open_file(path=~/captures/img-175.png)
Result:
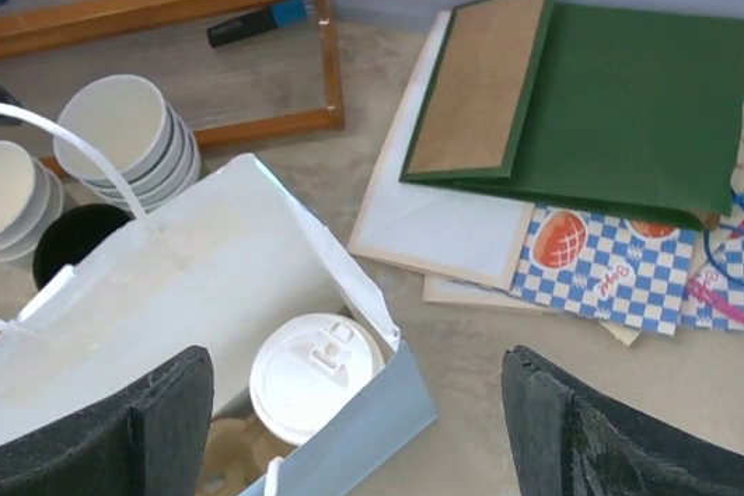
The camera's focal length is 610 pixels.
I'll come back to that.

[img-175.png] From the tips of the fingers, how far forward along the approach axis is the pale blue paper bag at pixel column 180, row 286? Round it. Around 0.14 m to go.
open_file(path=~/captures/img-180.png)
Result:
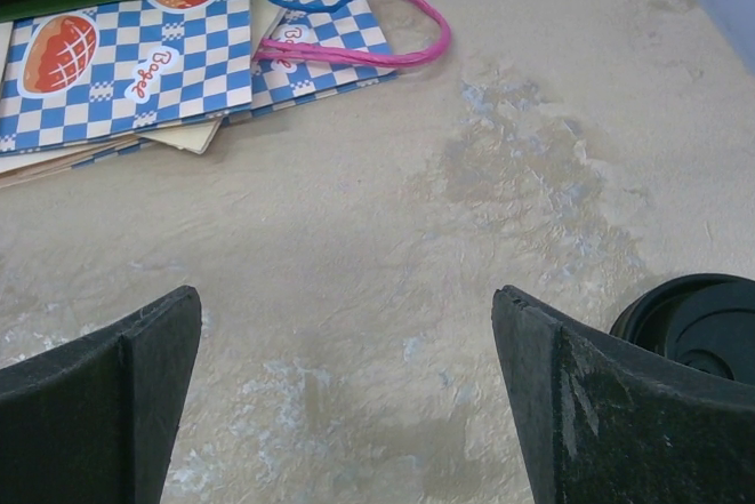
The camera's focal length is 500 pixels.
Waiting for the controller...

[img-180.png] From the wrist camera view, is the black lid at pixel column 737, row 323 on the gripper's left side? No.
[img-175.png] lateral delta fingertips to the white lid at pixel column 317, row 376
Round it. It comes to 0.03 m to the left.
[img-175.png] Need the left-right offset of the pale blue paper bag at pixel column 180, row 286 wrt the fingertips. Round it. 0.10 m to the left or so.
